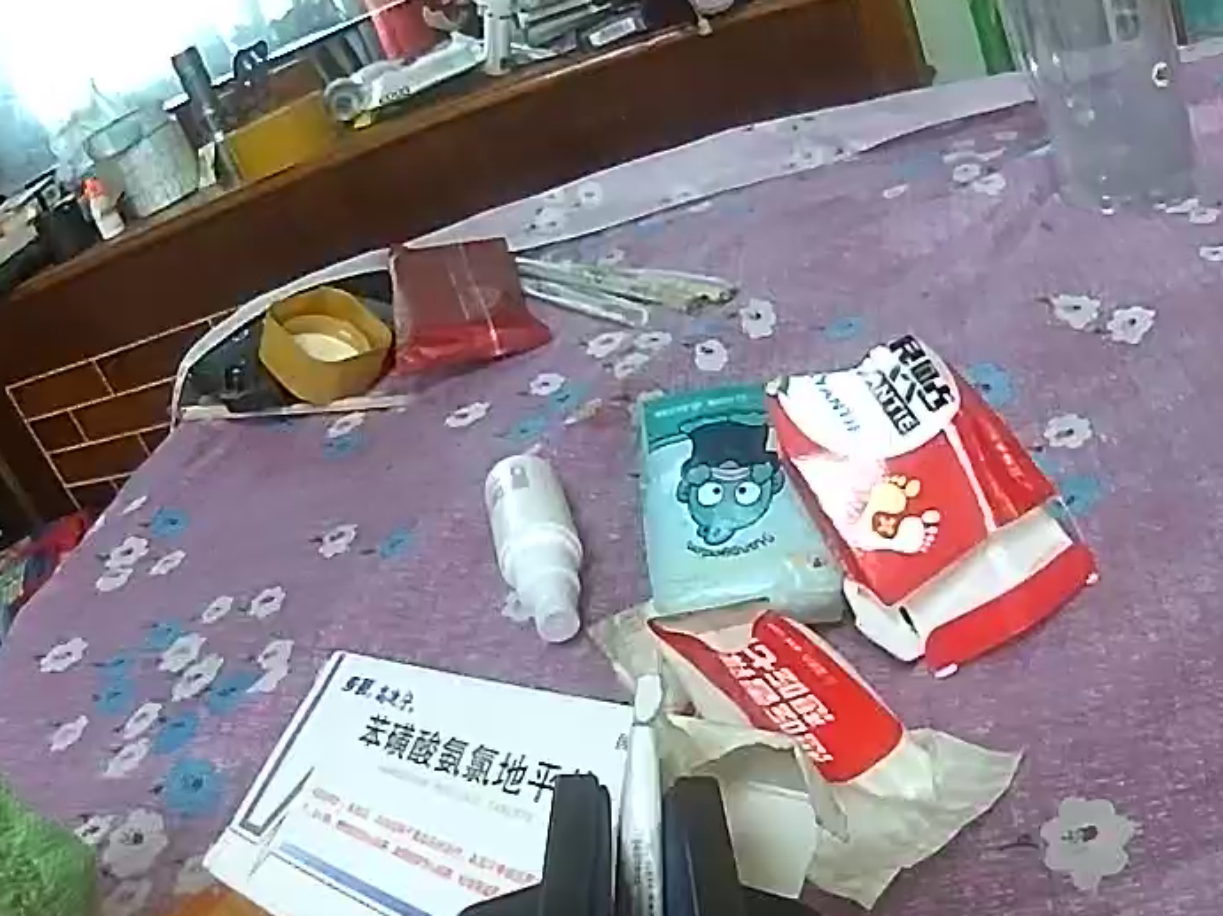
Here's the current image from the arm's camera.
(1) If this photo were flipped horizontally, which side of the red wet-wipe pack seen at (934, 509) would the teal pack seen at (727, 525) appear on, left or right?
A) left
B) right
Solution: B) right
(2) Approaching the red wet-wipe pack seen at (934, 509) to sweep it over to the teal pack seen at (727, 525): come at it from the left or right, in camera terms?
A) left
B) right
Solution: B) right
